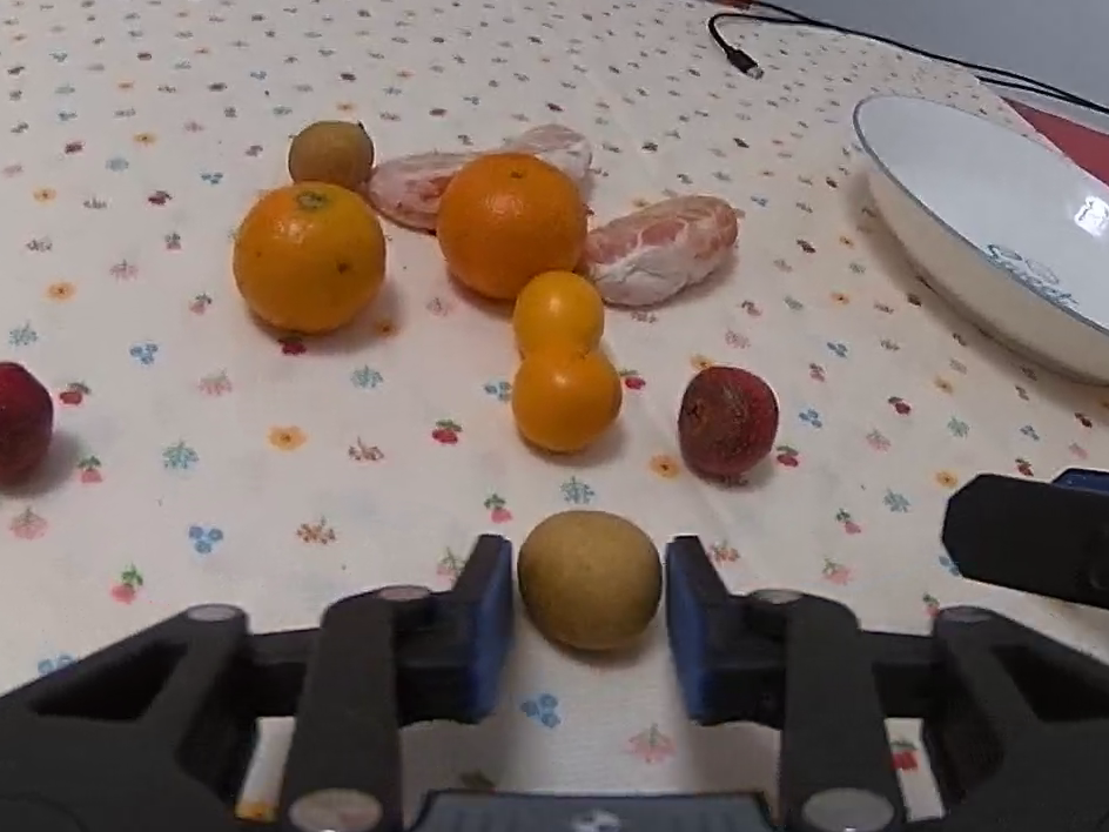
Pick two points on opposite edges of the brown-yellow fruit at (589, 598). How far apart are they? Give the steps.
Real size: about 2.7 cm
Edges: (589, 510), (589, 655)
Size in the image = 655 - 510 = 145 px
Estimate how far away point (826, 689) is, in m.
0.082
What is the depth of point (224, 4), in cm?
37.2
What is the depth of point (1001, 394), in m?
0.277
